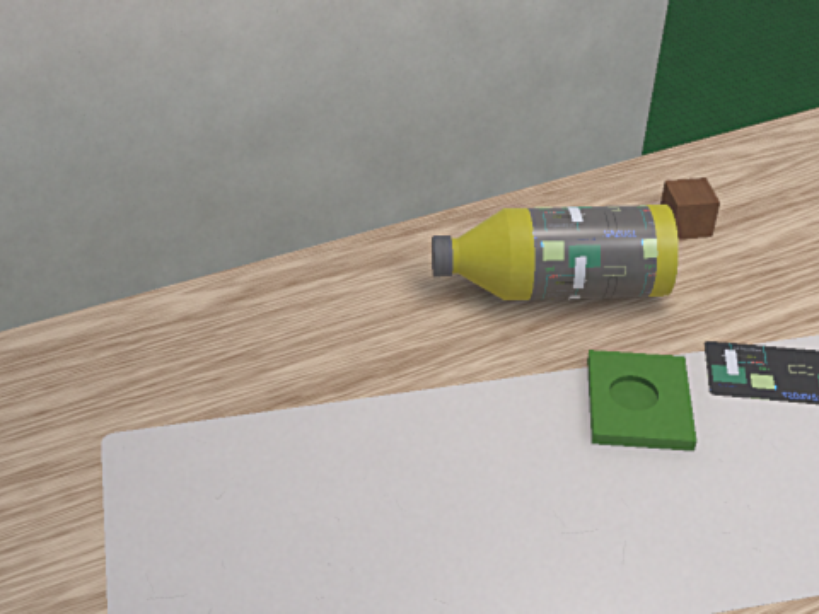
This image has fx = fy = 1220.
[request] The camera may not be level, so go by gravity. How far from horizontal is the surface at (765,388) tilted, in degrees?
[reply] 0
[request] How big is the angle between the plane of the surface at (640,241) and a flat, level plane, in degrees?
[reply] 39
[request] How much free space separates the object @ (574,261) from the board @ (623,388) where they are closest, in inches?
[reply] 1.9
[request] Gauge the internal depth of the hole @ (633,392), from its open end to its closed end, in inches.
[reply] 0.2
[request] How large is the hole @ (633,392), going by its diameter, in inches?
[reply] 1.3
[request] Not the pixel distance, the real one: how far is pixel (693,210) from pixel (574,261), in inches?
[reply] 5.5
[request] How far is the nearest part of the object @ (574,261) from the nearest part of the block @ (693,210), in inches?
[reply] 1.2
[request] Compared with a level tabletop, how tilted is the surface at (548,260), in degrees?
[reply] 59
